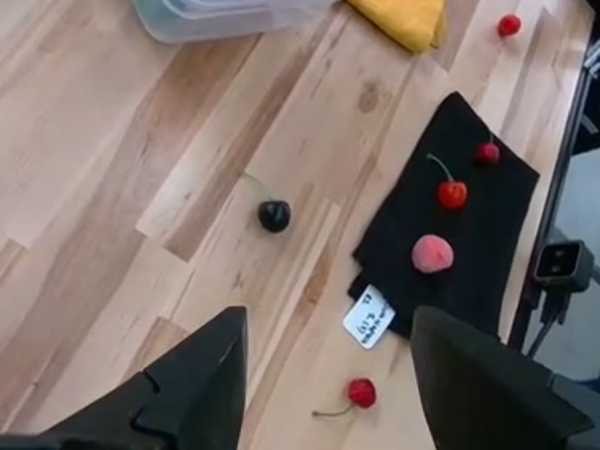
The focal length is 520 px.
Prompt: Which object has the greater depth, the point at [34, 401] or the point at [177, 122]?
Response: The point at [177, 122]

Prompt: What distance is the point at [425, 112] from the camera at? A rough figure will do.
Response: 0.52 m

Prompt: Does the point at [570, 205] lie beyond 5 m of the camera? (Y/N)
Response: N

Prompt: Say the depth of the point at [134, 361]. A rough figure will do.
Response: 0.33 m

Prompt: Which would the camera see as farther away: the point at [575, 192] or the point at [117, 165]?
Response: The point at [575, 192]

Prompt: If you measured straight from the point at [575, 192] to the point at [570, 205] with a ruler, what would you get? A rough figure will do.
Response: 0.08 m

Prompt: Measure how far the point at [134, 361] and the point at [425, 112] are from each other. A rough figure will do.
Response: 0.36 m

